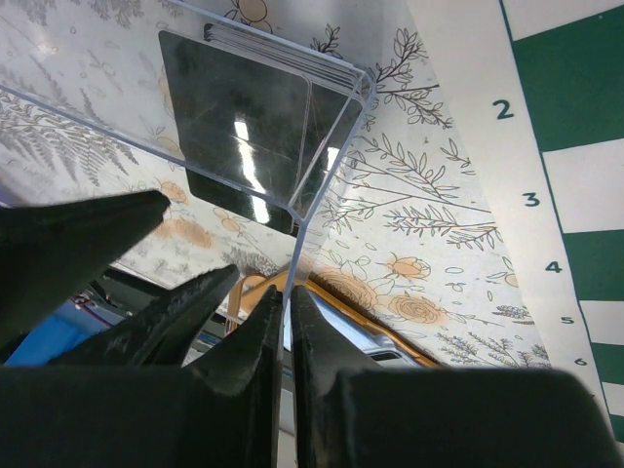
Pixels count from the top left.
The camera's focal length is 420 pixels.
Work out how much farther the spot at x=163, y=268 lies from the camera than the spot at x=467, y=176 does. About 199mm further away.
closest to cam between the spot at x=400, y=158 and the spot at x=45, y=162? The spot at x=400, y=158, it seems.
Taking the spot at x=224, y=358 as the closer one, how much farther is the spot at x=61, y=64? I'd say 113mm.
What's the depth of the spot at x=55, y=279 in this frame? I'd estimate 121mm.
dist the spot at x=224, y=358 to the spot at x=61, y=64? 185mm
Tell me the distance between the spot at x=55, y=279 and the spot at x=163, y=268. About 236mm apart.
